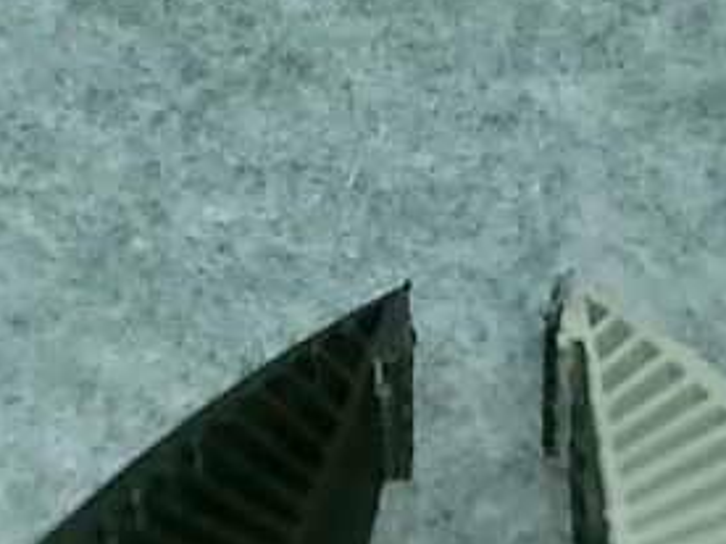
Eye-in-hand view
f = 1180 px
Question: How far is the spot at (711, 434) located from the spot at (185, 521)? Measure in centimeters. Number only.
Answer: 4.3

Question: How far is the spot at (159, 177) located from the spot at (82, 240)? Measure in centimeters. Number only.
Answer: 1.1

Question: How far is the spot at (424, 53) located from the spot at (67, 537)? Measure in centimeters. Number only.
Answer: 5.7

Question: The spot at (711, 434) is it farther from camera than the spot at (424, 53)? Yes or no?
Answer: no

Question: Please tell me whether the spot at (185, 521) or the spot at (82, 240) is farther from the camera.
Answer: spot at (82, 240)

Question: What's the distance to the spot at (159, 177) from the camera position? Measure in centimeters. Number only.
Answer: 12.7

